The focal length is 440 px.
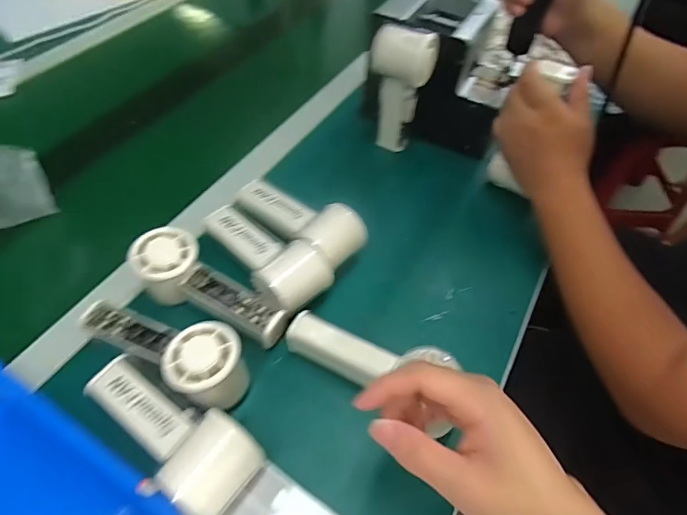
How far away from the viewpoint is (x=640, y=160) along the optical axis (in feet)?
5.113

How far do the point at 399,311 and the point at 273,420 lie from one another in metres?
0.162

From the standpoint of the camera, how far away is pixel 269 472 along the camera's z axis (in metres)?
0.341

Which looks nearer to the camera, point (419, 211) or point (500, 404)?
point (500, 404)

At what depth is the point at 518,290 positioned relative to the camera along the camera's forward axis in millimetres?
449

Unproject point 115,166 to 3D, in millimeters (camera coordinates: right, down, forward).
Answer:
(-307, -123, 586)

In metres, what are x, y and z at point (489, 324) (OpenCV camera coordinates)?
(0.144, 0.066, 0.429)

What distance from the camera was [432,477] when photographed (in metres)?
0.241

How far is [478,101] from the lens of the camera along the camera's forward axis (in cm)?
52.9

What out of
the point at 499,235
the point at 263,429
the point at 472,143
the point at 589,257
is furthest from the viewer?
the point at 472,143

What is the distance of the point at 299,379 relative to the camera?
39.4 centimetres

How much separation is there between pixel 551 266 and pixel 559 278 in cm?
2.4

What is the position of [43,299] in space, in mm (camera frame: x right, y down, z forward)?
(-368, 52, 533)

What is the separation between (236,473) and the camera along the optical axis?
314 millimetres

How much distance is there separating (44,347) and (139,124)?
0.344 metres

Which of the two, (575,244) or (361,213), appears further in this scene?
(361,213)

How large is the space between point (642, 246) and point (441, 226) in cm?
121.7

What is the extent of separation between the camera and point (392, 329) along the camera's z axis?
0.436 meters

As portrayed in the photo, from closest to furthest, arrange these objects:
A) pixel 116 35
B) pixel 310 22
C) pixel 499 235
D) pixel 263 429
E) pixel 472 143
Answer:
pixel 263 429 < pixel 499 235 < pixel 472 143 < pixel 116 35 < pixel 310 22

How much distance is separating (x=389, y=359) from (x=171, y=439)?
17.8cm

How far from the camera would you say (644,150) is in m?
1.530

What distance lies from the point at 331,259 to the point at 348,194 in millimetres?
152
